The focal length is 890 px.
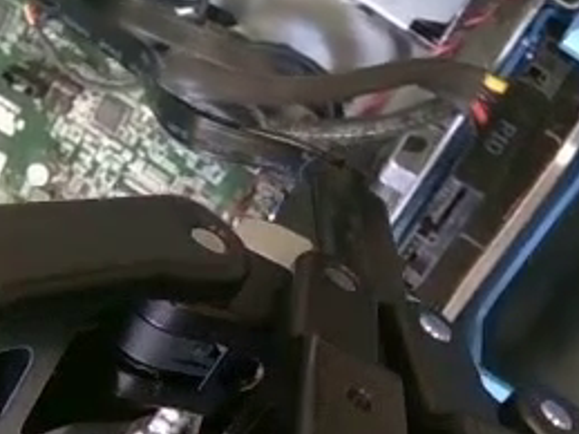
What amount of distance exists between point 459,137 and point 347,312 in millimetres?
76

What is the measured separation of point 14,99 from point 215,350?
26.3 cm

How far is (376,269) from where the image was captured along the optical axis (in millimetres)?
138

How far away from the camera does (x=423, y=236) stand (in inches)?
7.51

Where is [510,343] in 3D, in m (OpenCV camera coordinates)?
(0.080, 0.046, 0.316)

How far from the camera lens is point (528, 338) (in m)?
0.310

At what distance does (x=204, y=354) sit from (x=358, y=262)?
0.111 ft

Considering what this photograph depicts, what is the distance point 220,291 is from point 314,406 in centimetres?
2.8

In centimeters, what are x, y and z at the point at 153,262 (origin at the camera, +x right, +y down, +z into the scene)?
(-1.6, 0.6, 10.6)

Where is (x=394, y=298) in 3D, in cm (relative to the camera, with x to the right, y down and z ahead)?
(1.6, 1.2, 13.2)

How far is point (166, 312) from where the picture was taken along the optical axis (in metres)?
0.109

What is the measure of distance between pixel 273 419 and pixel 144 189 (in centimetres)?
25.9

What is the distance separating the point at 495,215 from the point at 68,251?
0.111 metres

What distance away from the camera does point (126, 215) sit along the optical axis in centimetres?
11.1

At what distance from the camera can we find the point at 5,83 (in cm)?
35.0

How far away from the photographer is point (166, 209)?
0.117 metres

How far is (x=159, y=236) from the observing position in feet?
0.365

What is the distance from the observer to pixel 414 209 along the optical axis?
192mm
